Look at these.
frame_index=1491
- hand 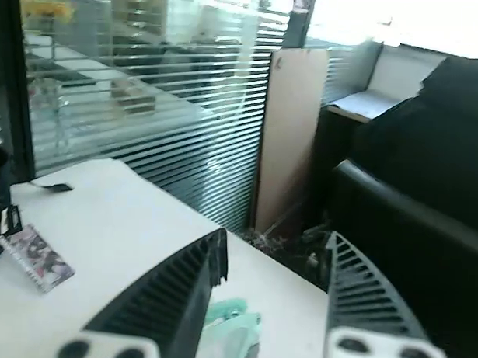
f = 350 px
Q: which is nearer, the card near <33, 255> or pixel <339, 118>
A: the card near <33, 255>
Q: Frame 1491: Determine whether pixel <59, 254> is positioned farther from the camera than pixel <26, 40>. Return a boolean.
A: false
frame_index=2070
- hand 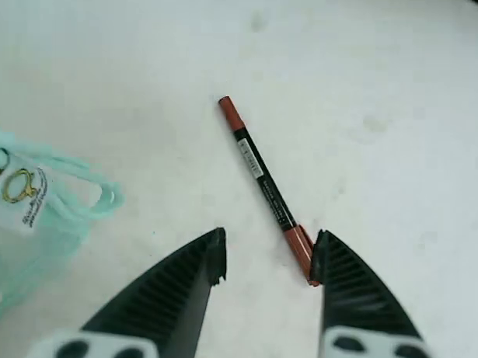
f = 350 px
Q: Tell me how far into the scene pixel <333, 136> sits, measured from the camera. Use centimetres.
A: about 26.3 centimeters
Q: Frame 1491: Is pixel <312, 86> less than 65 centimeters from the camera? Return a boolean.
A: false
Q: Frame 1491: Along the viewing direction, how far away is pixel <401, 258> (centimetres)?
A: about 51.9 centimeters
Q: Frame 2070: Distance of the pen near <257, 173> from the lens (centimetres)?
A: about 24.9 centimeters
